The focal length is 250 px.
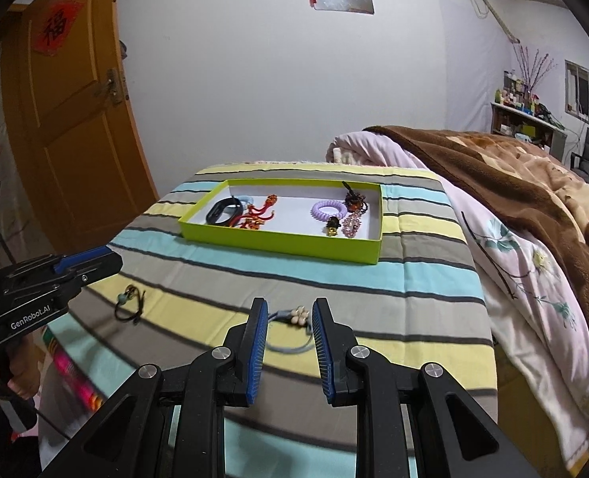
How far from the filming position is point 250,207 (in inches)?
14.61

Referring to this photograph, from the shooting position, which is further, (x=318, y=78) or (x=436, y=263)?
(x=318, y=78)

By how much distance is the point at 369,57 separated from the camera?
1143mm

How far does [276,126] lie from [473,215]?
3.937 ft

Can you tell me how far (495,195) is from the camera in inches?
18.32

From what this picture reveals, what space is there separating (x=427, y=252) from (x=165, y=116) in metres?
1.449

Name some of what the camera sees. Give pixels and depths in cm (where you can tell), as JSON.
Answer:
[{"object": "small flower", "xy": [296, 318], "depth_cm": 21.0}, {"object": "pink quilt", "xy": [528, 264]}, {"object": "black band", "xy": [220, 212]}]

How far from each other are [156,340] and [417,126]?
1863 mm

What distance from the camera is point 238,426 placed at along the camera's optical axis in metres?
0.139

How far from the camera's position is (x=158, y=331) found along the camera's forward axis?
0.709 feet

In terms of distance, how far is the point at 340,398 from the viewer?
0.208 ft

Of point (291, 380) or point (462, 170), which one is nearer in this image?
point (291, 380)

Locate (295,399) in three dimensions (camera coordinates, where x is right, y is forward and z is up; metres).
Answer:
(0.002, 0.157, -0.122)

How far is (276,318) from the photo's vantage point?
0.735 feet

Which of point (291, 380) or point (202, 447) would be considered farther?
point (291, 380)

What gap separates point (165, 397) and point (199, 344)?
160 millimetres

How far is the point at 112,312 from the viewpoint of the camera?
236mm

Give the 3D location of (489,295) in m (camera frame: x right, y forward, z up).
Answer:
(0.349, 0.324, -0.097)
